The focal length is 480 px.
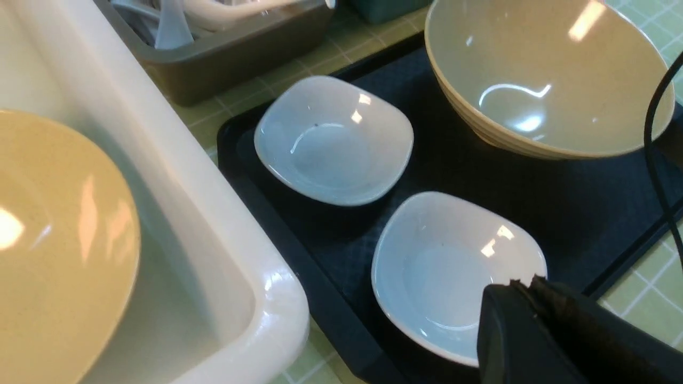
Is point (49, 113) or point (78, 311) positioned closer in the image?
point (78, 311)

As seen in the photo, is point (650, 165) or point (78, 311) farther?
point (650, 165)

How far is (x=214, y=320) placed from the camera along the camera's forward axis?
1.074 ft

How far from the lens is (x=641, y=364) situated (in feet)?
0.26

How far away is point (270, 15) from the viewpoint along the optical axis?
1.371 ft

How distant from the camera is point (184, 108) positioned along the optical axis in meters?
0.45

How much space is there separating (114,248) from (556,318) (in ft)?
0.89

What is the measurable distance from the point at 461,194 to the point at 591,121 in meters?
0.15

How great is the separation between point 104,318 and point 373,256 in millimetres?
195

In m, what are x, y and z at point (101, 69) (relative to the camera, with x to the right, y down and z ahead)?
(-0.139, -0.074, 0.278)

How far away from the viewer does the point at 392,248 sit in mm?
376

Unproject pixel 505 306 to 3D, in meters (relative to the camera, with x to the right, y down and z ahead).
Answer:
(0.032, 0.022, 0.097)

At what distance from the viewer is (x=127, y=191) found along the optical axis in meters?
0.29

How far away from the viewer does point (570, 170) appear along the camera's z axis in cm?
46.3

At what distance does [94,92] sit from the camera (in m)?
0.32

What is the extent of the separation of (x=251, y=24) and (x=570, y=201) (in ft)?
1.06

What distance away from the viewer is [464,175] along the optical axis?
0.45 meters

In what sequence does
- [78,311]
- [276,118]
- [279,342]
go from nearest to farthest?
1. [279,342]
2. [78,311]
3. [276,118]

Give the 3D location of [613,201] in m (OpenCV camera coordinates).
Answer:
(0.250, 0.004, 0.448)

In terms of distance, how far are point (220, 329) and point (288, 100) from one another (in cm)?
21.5

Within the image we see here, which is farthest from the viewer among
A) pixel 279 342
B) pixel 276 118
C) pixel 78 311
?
pixel 276 118

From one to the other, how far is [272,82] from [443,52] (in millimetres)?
169

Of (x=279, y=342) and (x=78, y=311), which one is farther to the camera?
(x=78, y=311)
